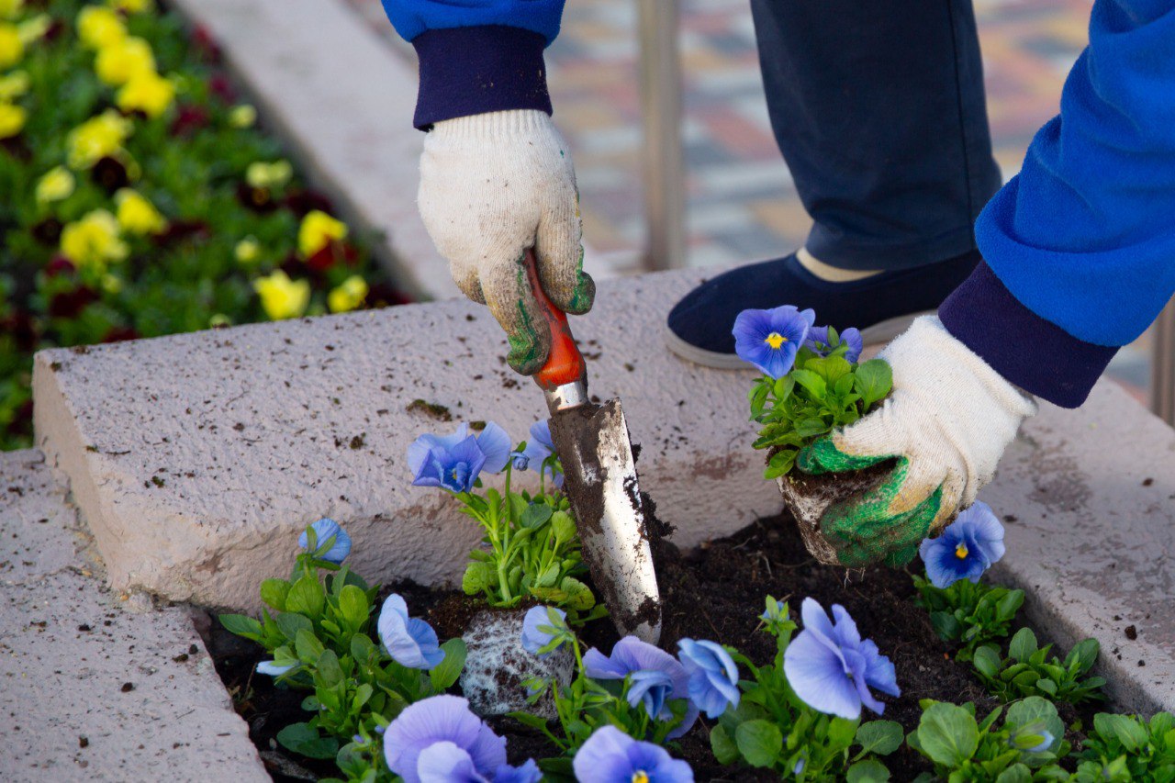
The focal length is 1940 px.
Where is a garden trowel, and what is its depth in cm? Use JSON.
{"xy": [599, 480], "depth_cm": 115.2}
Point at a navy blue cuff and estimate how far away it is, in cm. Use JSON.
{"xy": [1021, 341], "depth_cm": 110.9}
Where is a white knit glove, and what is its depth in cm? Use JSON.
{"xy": [506, 220], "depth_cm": 117.5}
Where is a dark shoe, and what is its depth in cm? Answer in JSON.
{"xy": [806, 290], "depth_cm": 146.2}
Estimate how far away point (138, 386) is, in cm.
132.7
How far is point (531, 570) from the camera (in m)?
1.175
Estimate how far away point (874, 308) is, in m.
1.463
